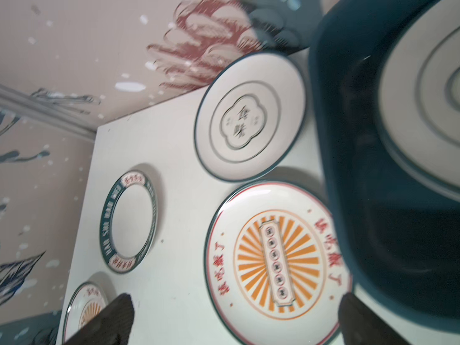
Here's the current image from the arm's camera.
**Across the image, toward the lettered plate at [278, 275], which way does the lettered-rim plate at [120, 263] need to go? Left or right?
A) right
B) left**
A)

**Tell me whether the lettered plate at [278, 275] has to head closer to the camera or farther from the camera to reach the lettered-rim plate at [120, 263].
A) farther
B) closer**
A)

